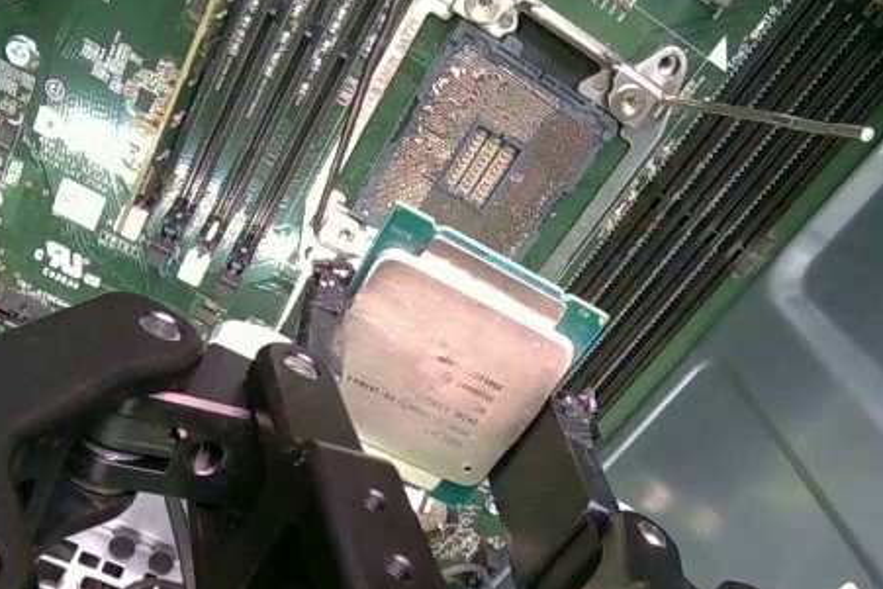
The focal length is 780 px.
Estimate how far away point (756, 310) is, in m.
0.229
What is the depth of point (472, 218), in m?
0.222
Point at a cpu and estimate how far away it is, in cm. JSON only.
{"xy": [453, 370], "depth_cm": 14.8}
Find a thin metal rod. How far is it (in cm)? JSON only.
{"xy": [776, 122], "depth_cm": 16.0}
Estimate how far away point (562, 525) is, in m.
0.134
